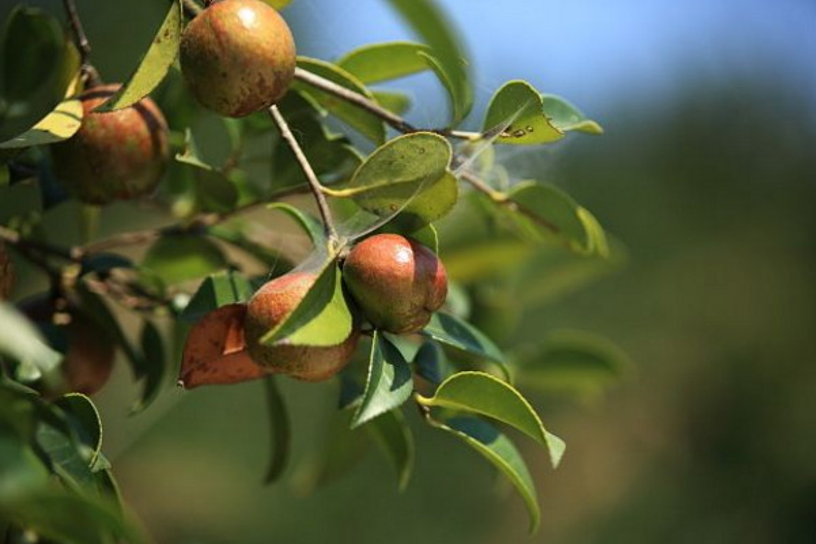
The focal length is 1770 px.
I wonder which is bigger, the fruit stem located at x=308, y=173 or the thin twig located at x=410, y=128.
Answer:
The thin twig is physically larger.
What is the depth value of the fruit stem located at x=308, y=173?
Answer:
Maybe 50.6 cm.
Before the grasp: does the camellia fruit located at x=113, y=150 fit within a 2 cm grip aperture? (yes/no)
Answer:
No
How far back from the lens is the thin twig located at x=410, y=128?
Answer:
That's 53.6 cm.
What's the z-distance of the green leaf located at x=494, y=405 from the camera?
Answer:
The camera is 50.1 cm from the green leaf located at x=494, y=405.
